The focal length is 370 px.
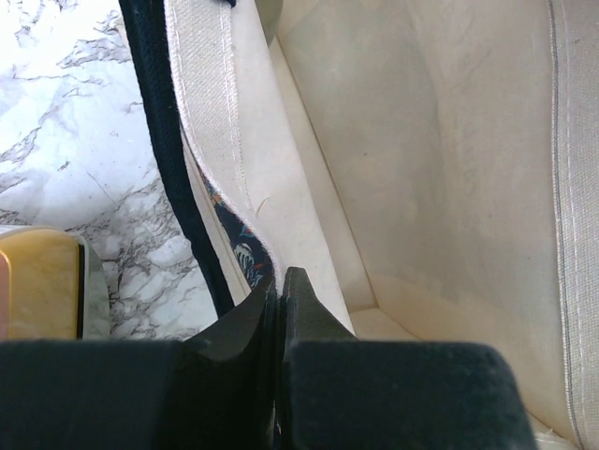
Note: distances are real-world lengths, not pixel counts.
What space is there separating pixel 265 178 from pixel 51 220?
0.826ft

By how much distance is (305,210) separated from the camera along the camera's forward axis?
0.15 metres

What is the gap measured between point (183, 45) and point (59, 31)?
27.3 cm

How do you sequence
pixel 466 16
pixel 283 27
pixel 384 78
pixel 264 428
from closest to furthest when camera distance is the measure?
1. pixel 264 428
2. pixel 466 16
3. pixel 384 78
4. pixel 283 27

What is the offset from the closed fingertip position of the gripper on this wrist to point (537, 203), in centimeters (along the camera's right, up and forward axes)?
(11.5, 3.0, 1.8)

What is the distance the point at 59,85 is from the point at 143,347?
13.26 inches

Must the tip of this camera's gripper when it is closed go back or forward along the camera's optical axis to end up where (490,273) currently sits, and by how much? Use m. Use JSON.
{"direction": "forward", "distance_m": 0.061}

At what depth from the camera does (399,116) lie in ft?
0.81

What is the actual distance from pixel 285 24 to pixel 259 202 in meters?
0.26

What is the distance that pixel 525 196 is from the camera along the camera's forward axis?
0.567 feet

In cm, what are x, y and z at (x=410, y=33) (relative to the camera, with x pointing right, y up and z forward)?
(6.1, 11.1, 20.7)

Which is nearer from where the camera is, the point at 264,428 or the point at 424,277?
the point at 264,428

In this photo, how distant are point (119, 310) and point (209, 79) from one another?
0.882 feet

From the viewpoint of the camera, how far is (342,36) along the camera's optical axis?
262 millimetres

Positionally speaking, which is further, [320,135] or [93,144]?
[320,135]

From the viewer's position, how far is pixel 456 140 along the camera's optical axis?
0.686ft

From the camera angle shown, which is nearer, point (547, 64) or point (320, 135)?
point (547, 64)

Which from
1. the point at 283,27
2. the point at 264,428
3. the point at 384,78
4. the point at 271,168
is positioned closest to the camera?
the point at 264,428

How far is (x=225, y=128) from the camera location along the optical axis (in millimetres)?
106

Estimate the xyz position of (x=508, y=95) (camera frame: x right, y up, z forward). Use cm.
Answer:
(9.6, 6.3, 17.0)

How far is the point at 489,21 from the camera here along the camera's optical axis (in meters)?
0.16

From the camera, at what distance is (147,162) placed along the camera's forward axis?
309 mm

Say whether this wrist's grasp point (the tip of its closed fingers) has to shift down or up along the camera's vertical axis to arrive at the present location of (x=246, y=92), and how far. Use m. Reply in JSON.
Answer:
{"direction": "up", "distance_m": 0.061}

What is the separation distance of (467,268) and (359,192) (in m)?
0.12

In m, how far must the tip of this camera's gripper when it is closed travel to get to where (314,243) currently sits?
0.02

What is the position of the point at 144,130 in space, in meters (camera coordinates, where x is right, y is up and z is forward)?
(-0.134, 0.083, 0.308)

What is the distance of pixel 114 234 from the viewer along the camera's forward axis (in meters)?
0.30
